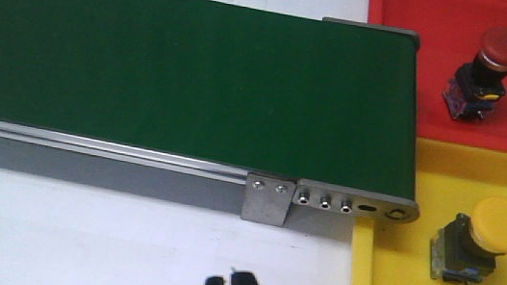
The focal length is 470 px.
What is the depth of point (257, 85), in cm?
34.9
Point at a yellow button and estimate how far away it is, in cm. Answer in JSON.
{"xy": [503, 227], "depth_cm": 29.3}
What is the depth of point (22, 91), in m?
0.335
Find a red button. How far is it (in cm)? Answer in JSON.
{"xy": [505, 46], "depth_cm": 36.6}
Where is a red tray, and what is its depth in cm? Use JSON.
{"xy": [450, 1], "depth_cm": 50.7}
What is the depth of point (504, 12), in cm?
50.2
